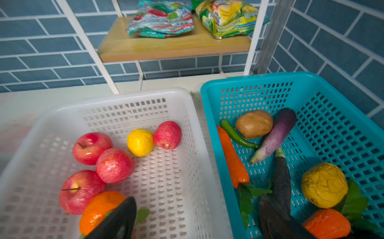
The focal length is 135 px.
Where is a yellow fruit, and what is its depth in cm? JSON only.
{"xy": [140, 142], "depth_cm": 26.2}
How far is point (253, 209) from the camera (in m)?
0.229
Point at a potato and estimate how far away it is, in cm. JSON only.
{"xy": [254, 123], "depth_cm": 29.3}
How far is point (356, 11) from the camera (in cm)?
23.8
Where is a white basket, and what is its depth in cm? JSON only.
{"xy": [124, 97], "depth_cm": 26.2}
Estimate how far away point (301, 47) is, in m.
0.351
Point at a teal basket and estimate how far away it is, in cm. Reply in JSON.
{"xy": [270, 77], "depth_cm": 29.7}
